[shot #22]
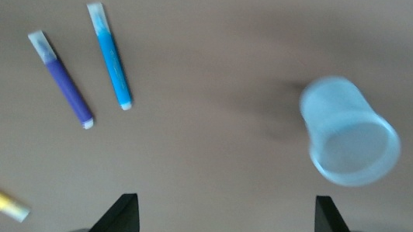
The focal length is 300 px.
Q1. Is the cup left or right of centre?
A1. Right

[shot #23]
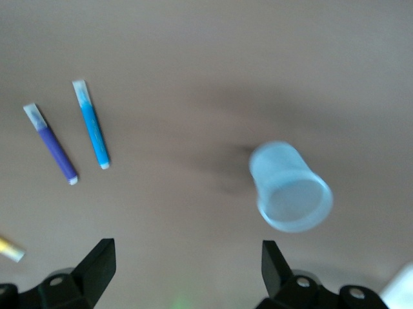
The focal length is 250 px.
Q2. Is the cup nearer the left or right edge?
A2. Right

